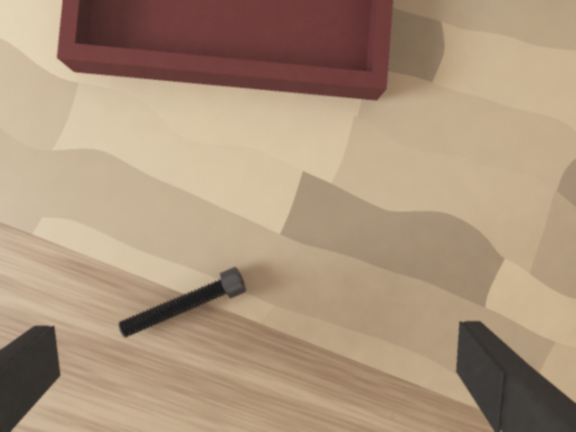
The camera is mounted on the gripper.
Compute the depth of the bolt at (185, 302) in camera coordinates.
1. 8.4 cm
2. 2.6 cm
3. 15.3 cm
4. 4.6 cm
3

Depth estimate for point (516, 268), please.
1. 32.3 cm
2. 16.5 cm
2

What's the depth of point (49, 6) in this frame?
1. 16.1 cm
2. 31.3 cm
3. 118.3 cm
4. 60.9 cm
1

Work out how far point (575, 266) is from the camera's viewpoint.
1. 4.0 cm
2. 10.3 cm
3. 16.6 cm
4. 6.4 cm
3

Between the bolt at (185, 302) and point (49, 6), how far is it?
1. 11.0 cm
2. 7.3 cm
1

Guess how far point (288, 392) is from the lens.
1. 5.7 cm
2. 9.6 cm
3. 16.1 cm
3

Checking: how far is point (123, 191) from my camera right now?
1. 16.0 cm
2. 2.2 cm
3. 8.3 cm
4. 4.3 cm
1

